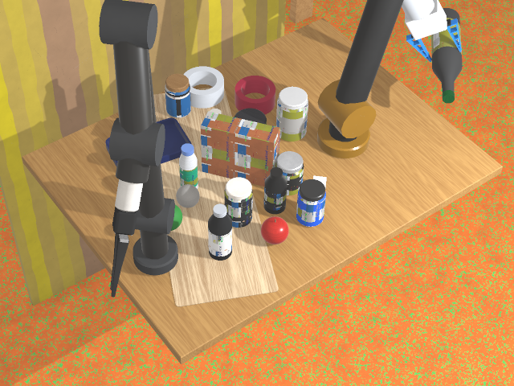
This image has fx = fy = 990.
Camera-to-spot at pixel x=471, y=284 range? Reply in plain English.
=> In this image, the depth of the spot at pixel x=471, y=284 is roughly 3.35 meters.
I want to know how far the ball near x=187, y=195 is from the spot at pixel x=377, y=14. Reply in plain English.
=> The distance from the ball near x=187, y=195 to the spot at pixel x=377, y=14 is 0.61 meters.
Could you tell me how far apart the bottle near x=446, y=57 and the jar near x=292, y=113 really are? Reply in plain English.
=> Measured in 3D, the distance from the bottle near x=446, y=57 to the jar near x=292, y=113 is 0.41 meters.
How far back from the lens is the bottle near x=446, y=57? Reply in plain English.
=> Seen from the camera, the bottle near x=446, y=57 lies at a depth of 2.50 meters.
